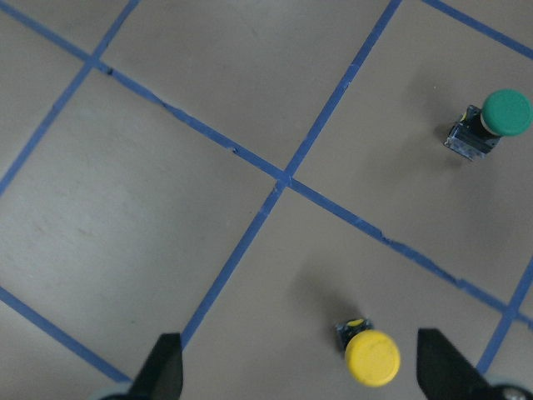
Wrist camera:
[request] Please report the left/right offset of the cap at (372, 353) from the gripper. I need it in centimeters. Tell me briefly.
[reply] Estimate: 6.3 centimetres to the right.
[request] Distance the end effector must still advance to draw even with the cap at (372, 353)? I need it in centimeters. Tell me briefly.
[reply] Around 11.3 centimetres forward.
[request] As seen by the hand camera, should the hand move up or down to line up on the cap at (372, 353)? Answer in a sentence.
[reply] That's a move down.
